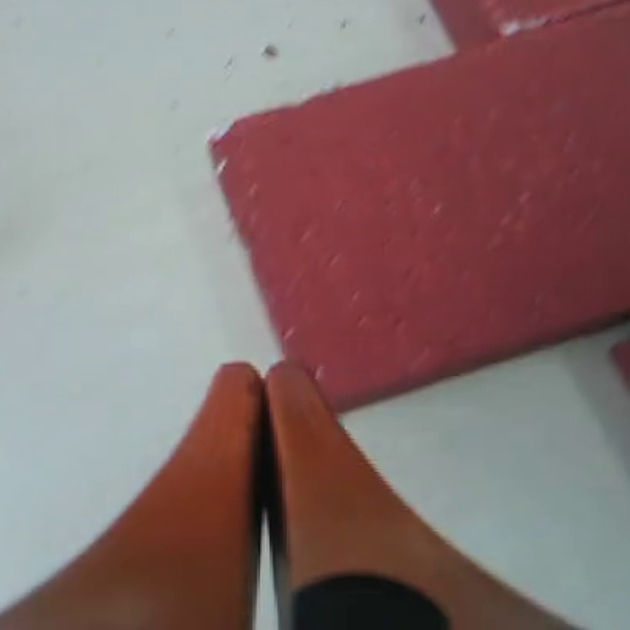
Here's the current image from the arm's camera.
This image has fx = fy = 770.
- Is the brick located at [450, 215] within a radius of 4 inches around the gripper fingertips?
A. No B. Yes
- A.
